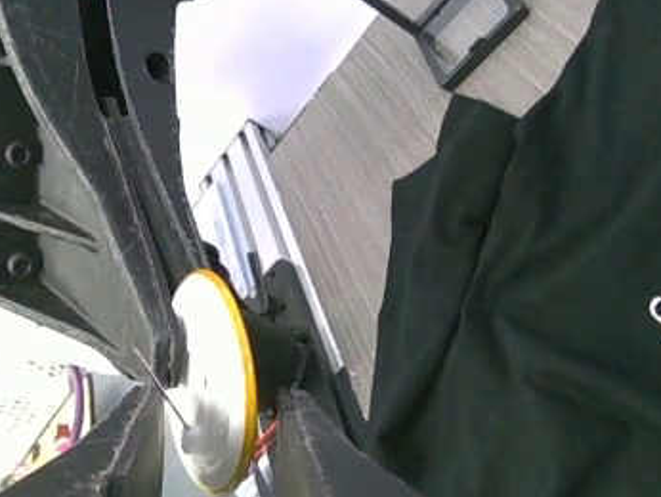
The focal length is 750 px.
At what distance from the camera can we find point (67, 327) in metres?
0.178

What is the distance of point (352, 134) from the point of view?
1.954 ft

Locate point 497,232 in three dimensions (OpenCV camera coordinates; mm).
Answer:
(89, -8, 423)

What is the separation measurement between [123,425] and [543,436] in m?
0.279

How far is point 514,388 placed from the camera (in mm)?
374

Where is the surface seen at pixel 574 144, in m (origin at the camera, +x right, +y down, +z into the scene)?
(0.125, -0.053, 0.415)

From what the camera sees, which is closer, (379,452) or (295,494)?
(295,494)

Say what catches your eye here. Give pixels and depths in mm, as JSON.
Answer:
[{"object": "brooch", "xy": [226, 381], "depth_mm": 140}]

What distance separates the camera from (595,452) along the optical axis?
0.332 m

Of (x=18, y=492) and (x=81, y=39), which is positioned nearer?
(x=18, y=492)

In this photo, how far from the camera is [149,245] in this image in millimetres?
159

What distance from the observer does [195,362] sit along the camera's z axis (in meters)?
0.147

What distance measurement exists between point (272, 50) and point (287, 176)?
125 millimetres

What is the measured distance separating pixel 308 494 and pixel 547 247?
0.333m

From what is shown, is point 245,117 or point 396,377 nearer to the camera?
point 396,377

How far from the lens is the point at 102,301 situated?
0.168 meters

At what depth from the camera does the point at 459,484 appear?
1.238 ft

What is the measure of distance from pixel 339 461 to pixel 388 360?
356 mm
